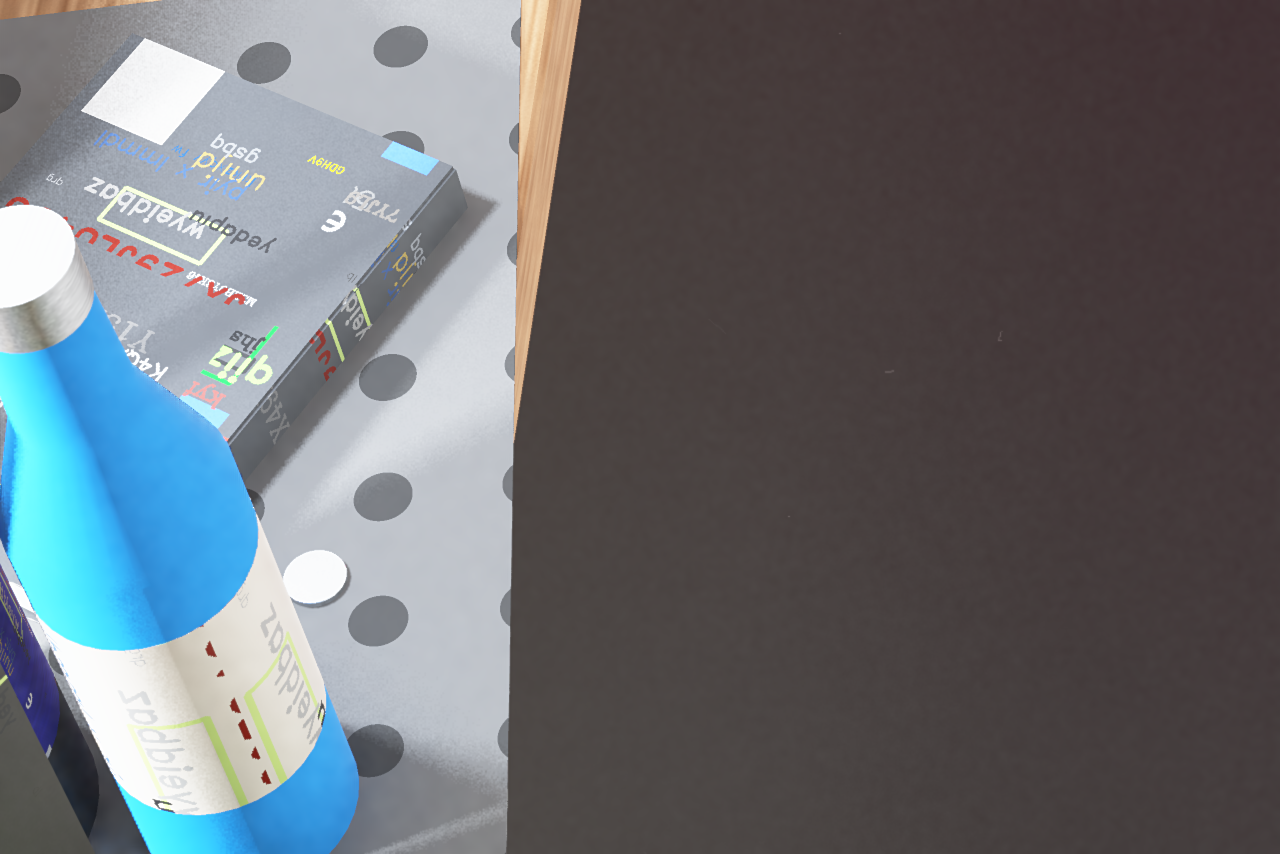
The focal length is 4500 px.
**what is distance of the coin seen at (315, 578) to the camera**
1.24 m

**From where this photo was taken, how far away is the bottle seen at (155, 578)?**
1.08 m

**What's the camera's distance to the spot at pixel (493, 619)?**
1.23 m

